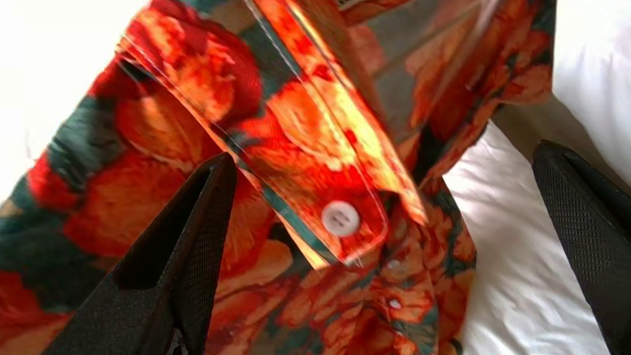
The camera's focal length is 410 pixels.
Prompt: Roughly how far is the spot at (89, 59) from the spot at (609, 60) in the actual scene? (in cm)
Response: 128.3 cm.

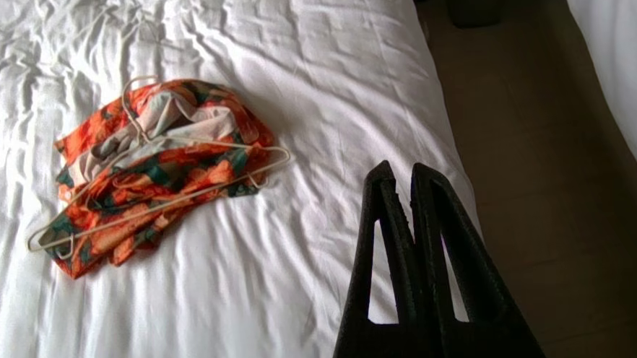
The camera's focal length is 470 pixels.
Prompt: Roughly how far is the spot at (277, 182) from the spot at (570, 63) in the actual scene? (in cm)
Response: 120.9 cm.

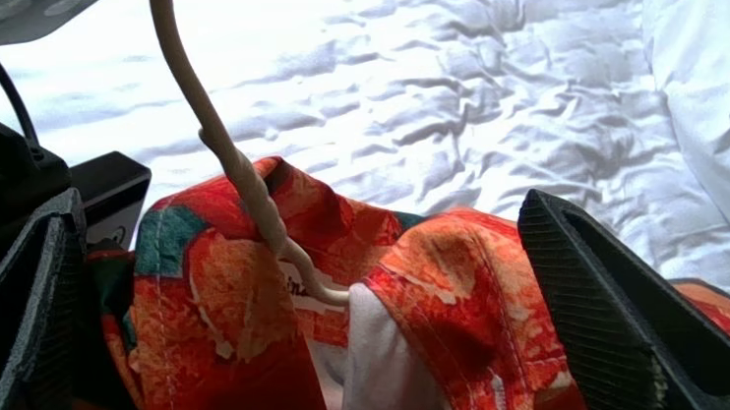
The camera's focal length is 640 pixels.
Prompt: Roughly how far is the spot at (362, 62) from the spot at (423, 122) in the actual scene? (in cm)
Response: 10.8 cm.

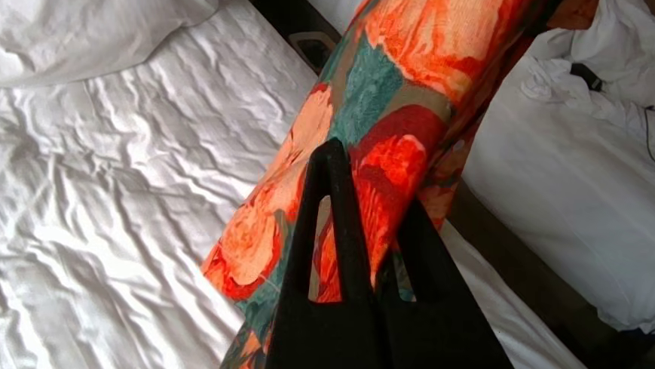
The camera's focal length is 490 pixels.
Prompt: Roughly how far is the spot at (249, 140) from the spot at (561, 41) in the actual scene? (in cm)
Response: 95.5 cm.

